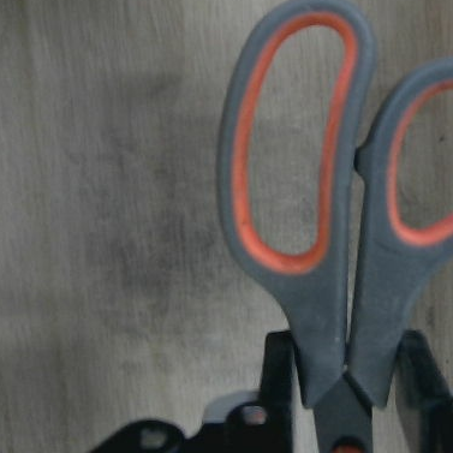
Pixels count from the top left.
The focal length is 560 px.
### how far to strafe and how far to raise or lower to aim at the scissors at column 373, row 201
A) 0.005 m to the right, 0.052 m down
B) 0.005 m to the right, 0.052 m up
B) 0.005 m to the right, 0.052 m up

